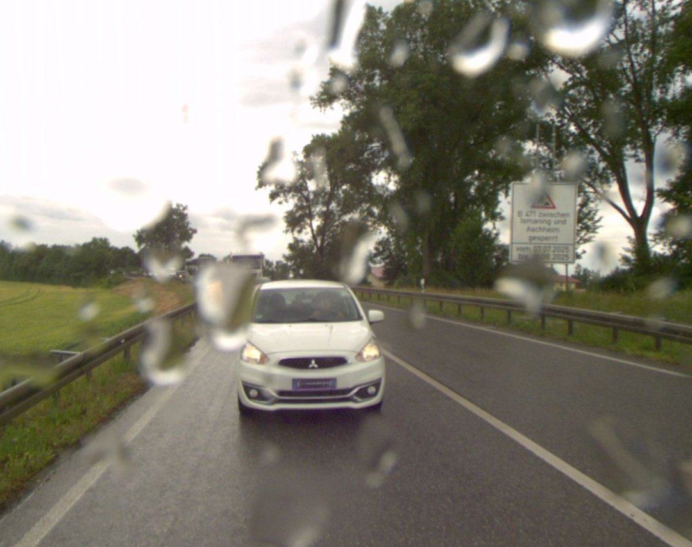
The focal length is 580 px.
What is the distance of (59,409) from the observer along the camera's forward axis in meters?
6.89

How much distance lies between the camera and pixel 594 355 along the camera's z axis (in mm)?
11745

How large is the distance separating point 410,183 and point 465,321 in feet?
122

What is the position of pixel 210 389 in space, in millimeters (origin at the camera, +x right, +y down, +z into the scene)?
(-2100, 1754, 8641)

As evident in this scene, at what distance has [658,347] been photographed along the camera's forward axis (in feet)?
37.5

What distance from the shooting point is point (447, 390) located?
27.8 ft

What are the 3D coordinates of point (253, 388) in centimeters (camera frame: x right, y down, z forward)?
(-98, 117, 581)

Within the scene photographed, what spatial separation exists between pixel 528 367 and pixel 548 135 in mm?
45618

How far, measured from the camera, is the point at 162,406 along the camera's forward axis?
749cm

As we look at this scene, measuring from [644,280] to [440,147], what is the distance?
75.7 feet

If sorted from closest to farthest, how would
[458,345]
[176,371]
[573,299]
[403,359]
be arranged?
[176,371], [403,359], [458,345], [573,299]

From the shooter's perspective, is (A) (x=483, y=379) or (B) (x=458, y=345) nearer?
(A) (x=483, y=379)

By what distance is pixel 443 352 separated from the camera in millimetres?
12367

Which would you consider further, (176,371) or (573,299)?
(573,299)

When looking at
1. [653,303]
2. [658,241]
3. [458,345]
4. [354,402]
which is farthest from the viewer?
[658,241]

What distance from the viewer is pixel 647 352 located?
39.1 ft

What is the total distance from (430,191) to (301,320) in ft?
155

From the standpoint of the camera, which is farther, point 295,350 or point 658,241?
point 658,241

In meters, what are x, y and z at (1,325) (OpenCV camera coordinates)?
(-18.31, 2.71, 28.85)

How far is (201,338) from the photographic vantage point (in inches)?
607

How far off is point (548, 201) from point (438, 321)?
504 cm

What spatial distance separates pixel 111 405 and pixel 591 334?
12.1 m

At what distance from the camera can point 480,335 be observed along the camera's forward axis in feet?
50.7
